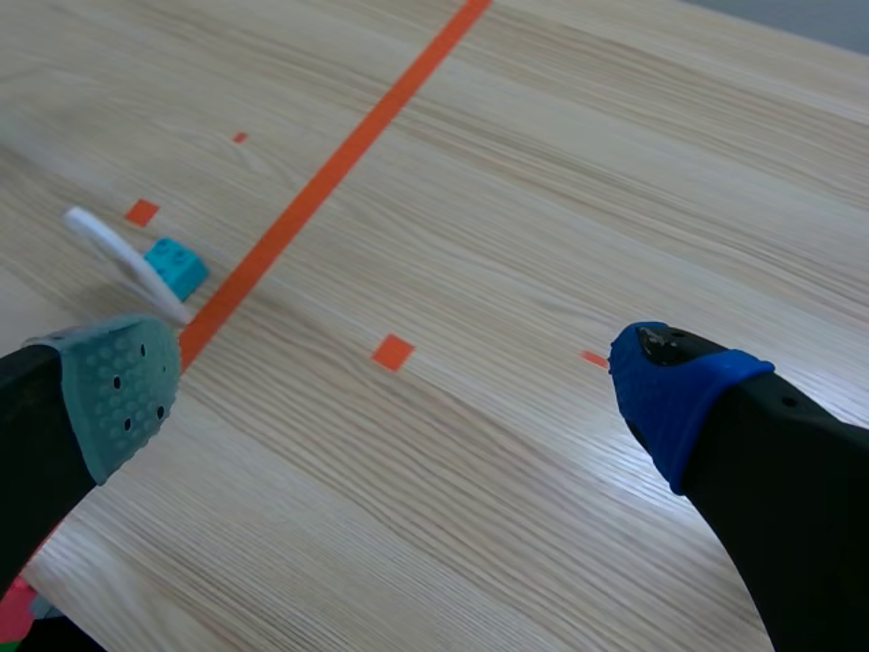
### One statement says the white disc at (128, 265) is right of the image centre; another says it is left. Which should be rejected, the first or the second?
[A] the first [B] the second
A

### If I add a logo on one half, which half keeps it off the light blue block at (177, 264), right or left?
[A] right [B] left
A

### Which side should I shove the light blue block at (177, 264) from, right or left, so it slides out of the frame across the more distant side edge?
[A] left [B] right
A

